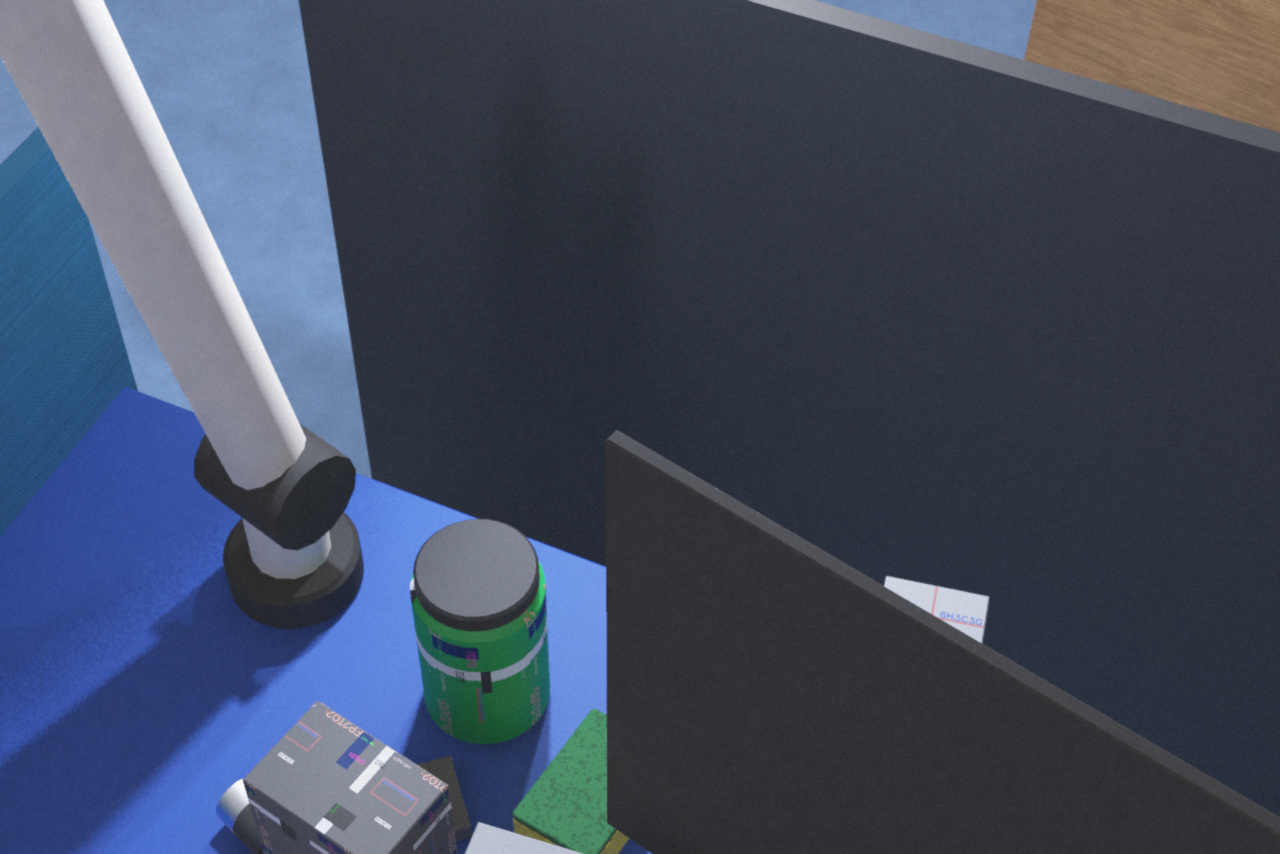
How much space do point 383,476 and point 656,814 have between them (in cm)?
101.6

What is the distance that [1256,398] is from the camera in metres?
1.43

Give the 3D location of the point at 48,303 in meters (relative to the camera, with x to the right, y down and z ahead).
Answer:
(-0.409, -0.085, 1.335)

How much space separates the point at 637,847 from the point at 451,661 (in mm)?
170

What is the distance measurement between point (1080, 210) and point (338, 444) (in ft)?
3.87

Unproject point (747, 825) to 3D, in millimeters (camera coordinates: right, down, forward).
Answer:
(56, 206, 997)

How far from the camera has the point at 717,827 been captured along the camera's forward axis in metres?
1.02

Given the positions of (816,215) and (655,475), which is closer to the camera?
(655,475)

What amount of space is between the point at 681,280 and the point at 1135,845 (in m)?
0.89

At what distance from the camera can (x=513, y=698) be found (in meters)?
1.23

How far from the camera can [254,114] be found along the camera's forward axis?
8.878 ft

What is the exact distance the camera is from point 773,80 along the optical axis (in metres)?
1.41

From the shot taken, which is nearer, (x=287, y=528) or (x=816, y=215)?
(x=287, y=528)

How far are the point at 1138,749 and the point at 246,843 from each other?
64.5cm

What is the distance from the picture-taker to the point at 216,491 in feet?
4.12

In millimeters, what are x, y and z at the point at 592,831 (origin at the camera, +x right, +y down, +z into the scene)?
(-29, 249, 1186)

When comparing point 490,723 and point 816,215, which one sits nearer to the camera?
point 490,723

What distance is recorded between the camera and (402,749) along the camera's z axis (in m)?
1.27

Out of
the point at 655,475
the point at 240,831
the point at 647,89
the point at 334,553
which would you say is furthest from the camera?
the point at 647,89

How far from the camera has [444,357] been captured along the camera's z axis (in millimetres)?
1825

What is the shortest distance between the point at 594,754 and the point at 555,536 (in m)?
0.75

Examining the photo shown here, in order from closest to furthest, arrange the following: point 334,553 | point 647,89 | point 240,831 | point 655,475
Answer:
point 655,475 → point 240,831 → point 334,553 → point 647,89

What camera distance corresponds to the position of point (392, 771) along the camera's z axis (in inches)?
42.47
